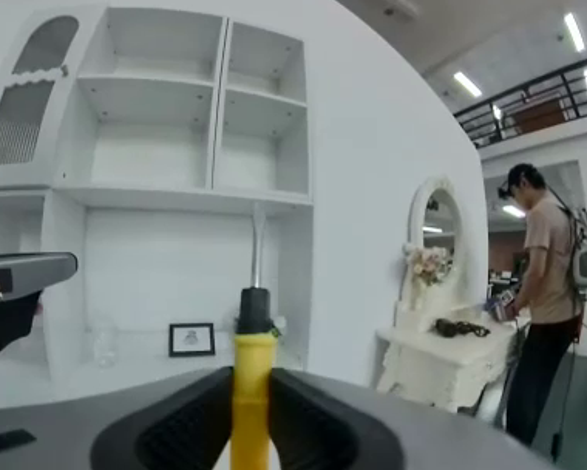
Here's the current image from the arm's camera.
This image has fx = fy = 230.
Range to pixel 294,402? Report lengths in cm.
Pixel 294,402 sits about 8 cm away.

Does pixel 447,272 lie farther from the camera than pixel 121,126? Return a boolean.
True

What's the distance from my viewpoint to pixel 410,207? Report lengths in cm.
I'd say 125 cm.

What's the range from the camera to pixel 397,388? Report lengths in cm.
96 cm or so.

